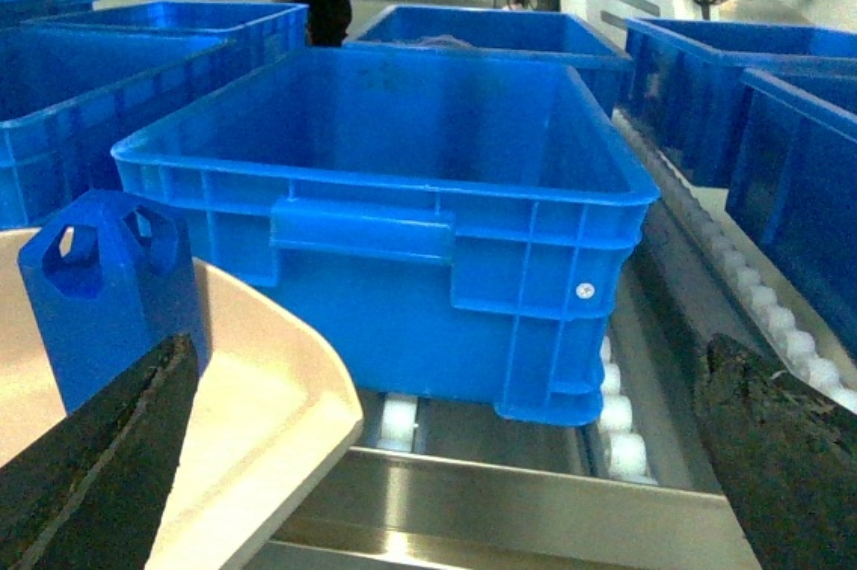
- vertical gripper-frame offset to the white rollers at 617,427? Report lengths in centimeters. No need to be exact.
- down: 25 cm
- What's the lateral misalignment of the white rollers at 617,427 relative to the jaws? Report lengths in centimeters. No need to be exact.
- right: 14 cm
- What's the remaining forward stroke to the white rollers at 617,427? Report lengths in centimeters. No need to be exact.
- 20 cm
